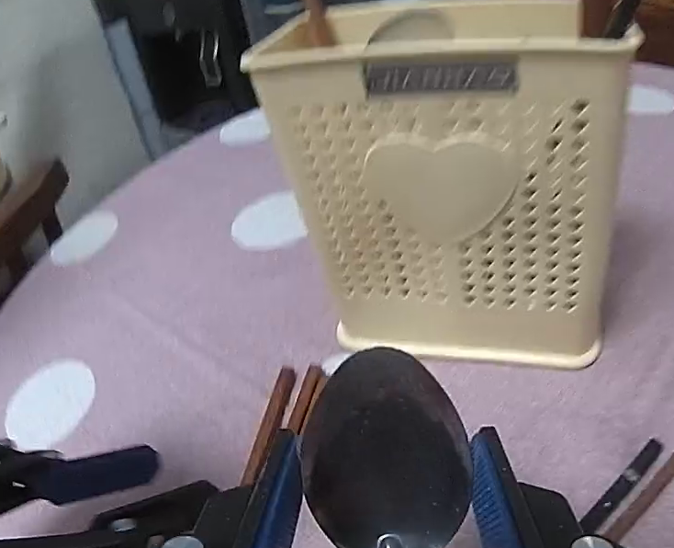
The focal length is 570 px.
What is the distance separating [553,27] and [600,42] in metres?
0.067

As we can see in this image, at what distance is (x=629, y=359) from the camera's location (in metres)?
0.240

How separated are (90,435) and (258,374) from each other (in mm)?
101

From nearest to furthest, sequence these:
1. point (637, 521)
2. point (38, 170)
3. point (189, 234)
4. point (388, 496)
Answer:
point (388, 496) < point (637, 521) < point (189, 234) < point (38, 170)

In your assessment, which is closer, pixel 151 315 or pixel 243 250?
pixel 151 315

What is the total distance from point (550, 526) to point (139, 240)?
40.6 cm

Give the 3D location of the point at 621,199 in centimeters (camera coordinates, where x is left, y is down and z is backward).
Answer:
(-18.7, -5.1, -33.9)

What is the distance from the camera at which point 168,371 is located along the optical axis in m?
0.304

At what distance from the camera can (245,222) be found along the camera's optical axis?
410 millimetres

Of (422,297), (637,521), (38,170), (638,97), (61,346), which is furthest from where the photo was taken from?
(38,170)

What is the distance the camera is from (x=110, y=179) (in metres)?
1.076

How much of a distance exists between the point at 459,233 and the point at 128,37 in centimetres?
100.9

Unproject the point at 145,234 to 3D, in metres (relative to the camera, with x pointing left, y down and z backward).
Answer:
(0.153, -0.032, -0.433)

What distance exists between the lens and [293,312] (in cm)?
32.1

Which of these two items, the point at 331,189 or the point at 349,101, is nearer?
the point at 349,101

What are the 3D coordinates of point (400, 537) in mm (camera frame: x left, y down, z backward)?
(-12, 52, -103)

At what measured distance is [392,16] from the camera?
0.232 metres

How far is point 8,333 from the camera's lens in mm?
376

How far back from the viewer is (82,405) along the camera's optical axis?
298 mm

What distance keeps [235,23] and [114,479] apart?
0.767 metres

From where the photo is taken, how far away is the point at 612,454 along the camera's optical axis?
0.205 metres

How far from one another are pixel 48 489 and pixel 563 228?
220 mm

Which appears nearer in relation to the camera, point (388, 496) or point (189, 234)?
point (388, 496)
